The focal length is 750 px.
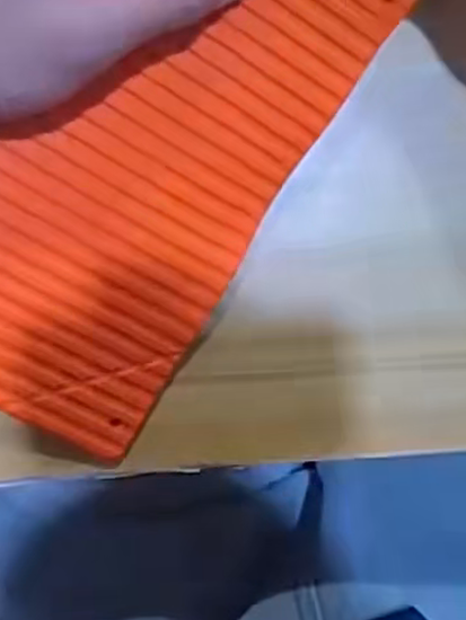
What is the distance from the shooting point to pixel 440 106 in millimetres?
269

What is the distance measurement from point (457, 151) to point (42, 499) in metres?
0.234

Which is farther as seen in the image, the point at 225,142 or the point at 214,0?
the point at 225,142

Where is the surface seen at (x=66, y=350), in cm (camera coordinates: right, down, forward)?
(-5.7, 1.4, 25.6)

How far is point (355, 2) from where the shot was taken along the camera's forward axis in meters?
0.235

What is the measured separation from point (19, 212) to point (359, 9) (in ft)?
0.422

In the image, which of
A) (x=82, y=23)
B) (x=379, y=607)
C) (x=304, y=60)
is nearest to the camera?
(x=82, y=23)

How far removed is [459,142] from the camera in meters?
0.272

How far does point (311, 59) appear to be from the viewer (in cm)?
24.2

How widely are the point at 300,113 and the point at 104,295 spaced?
9.1 centimetres

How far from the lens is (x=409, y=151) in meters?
0.274

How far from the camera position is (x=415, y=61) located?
26.6 cm

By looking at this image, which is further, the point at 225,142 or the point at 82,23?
the point at 225,142

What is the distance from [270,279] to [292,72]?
0.077 meters

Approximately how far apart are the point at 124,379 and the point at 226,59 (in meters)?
0.115

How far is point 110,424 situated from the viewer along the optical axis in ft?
0.873

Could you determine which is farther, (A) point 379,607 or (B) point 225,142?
(A) point 379,607

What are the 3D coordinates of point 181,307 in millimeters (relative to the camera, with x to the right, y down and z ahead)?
(-18, -1, 261)

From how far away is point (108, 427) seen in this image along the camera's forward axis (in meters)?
0.266

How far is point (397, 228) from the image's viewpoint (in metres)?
0.281

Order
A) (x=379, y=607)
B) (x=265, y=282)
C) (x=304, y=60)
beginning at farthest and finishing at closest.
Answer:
1. (x=379, y=607)
2. (x=265, y=282)
3. (x=304, y=60)

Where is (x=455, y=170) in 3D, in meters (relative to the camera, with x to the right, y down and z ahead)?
(0.080, -0.051, 0.275)

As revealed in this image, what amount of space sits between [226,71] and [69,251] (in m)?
0.079
